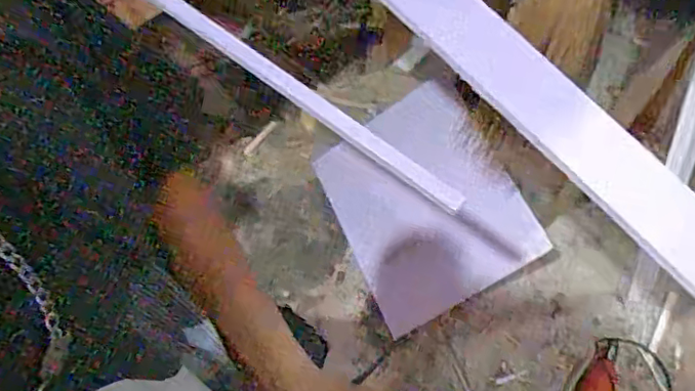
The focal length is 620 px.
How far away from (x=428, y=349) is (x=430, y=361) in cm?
2.8

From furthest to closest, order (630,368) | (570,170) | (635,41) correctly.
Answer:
(630,368) → (635,41) → (570,170)

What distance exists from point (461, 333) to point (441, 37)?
2.700 feet

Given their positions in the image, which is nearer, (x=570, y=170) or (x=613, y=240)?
(x=570, y=170)

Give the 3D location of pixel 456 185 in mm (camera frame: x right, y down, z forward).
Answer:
(248, -22, 1413)

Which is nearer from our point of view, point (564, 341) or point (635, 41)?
point (635, 41)

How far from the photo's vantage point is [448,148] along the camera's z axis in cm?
142.9

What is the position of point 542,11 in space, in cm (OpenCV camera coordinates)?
(30.3, -28.5, 96.5)

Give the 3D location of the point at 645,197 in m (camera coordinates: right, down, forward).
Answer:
(0.363, 0.002, 0.758)

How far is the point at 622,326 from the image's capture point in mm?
1451

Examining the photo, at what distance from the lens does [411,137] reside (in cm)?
144.5

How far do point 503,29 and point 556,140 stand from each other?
16.7 cm

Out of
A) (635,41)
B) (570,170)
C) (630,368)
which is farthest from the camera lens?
(630,368)

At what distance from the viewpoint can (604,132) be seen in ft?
2.532

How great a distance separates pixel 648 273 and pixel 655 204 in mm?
828

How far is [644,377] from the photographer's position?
1400 millimetres

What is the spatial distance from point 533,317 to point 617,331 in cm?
19.0

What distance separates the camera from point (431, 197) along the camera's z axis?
142.2 centimetres

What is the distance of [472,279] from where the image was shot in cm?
139.5

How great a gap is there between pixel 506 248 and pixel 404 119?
37.7cm

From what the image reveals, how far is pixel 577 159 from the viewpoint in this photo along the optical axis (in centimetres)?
76.7

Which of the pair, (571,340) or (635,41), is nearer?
(635,41)

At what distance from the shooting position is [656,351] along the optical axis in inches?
55.70
